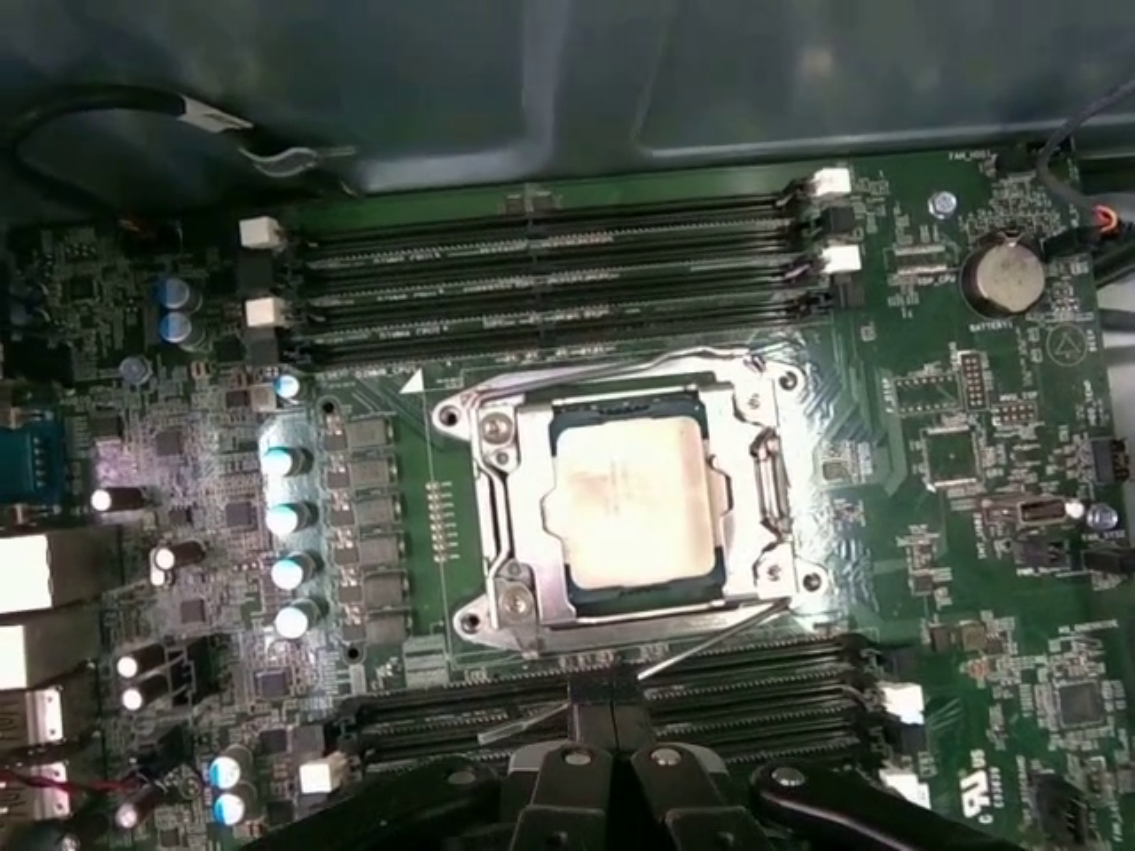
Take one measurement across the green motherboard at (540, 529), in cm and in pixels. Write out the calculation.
Physical size ≈ 27.9 cm
Edges: (121, 556), (1121, 494)
Size in pixels = √((1121 - 121)² + (556 - 494)²) = 1002 px
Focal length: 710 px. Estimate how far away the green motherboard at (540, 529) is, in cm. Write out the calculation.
Depth = focal length · physical size / size in pixels = 710 · 27.9 / 1002 = 19.8 cm
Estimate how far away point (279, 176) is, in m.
0.18
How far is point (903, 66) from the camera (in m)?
0.16
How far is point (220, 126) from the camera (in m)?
0.15
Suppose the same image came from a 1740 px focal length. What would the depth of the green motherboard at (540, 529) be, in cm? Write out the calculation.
Depth = focal length · physical size / size in pixels = 1740 · 27.9 / 1002 = 48.4 cm
